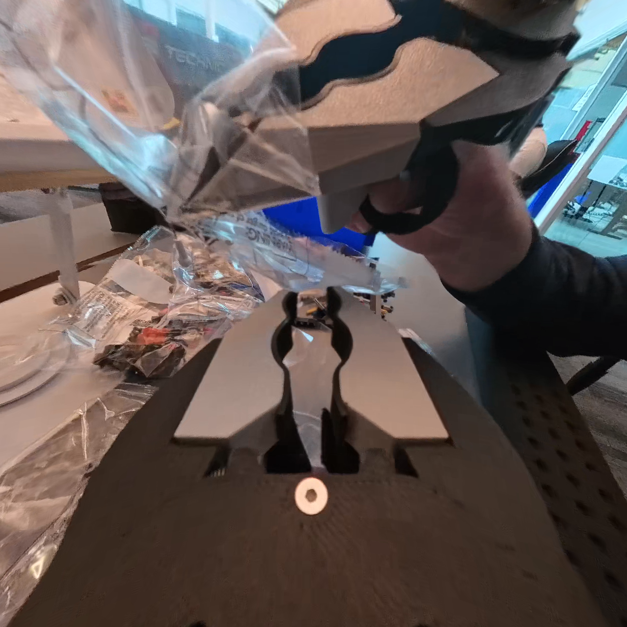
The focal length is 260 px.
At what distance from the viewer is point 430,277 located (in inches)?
20.09

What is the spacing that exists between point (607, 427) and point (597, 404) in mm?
168

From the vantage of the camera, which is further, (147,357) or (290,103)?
(147,357)

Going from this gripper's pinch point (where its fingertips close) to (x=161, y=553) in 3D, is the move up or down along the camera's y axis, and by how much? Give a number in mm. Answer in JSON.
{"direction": "down", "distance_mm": 54}

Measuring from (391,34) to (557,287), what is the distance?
0.268 meters

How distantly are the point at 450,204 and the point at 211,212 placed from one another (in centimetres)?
12.4

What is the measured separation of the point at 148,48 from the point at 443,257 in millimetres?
195

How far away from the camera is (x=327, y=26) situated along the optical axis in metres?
0.082

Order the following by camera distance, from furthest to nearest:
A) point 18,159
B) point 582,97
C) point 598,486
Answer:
point 582,97
point 598,486
point 18,159

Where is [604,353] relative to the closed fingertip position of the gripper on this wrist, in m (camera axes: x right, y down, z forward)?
(0.328, 0.061, 0.145)

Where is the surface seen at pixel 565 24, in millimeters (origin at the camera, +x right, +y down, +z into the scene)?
(86, -99, 90)

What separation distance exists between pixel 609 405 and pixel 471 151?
2.086m

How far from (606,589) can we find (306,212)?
52.5 cm

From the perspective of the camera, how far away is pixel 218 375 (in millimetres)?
79

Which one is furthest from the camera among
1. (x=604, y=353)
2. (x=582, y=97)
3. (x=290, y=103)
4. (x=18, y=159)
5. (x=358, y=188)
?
(x=582, y=97)

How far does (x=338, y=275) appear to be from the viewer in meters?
0.111

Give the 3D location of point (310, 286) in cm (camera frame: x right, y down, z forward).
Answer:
(-0.1, -1.1, 10.8)

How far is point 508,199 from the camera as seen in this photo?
0.488 ft

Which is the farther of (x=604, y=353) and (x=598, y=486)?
(x=604, y=353)

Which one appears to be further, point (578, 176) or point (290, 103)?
point (578, 176)

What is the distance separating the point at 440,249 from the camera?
18.6 cm

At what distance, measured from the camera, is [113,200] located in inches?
15.28

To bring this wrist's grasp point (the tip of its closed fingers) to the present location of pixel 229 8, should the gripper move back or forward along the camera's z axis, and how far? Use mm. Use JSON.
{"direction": "back", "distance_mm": 100}

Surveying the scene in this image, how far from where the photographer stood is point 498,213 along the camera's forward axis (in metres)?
0.152

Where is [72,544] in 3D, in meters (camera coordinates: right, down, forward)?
(-0.043, 0.041, 0.047)

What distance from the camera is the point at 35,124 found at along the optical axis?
0.454 feet

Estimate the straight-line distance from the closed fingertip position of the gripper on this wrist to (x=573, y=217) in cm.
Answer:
544.6
